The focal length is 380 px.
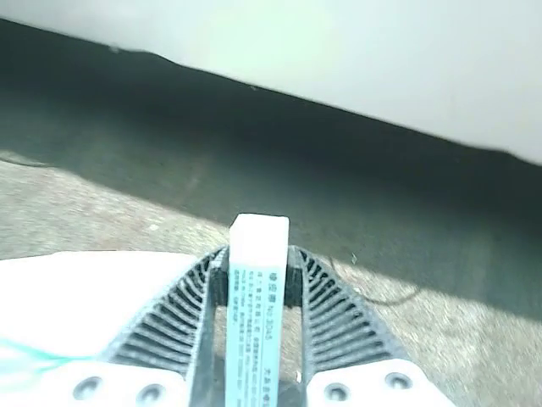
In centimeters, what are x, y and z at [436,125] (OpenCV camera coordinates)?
(16.2, -8.1, 39.7)

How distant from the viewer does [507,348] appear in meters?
0.319

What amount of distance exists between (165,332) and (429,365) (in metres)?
0.285

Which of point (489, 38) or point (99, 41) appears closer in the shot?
point (489, 38)

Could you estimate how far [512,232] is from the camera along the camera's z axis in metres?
0.363

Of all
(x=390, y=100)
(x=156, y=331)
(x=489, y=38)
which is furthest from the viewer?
(x=390, y=100)

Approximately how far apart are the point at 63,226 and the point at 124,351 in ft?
1.059

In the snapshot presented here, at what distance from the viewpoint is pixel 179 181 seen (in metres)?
0.381

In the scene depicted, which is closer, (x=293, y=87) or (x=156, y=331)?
(x=156, y=331)

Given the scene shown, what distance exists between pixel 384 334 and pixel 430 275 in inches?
10.92

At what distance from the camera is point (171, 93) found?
426mm

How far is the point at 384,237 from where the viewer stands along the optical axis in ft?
1.178

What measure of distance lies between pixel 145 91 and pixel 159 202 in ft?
0.456

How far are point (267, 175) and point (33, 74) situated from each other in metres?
0.299

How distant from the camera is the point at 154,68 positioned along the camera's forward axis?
17.38 inches

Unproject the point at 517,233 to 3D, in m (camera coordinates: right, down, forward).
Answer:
(0.224, 0.028, 0.363)

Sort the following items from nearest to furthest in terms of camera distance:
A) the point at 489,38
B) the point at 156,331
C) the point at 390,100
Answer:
the point at 156,331, the point at 489,38, the point at 390,100

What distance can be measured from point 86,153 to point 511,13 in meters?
0.397

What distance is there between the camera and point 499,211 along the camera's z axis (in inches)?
14.65

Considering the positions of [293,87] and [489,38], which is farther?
[293,87]

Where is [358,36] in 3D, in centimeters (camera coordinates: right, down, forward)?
(6.9, -14.7, 33.7)

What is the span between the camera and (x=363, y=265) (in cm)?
34.8

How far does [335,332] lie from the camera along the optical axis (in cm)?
9.3
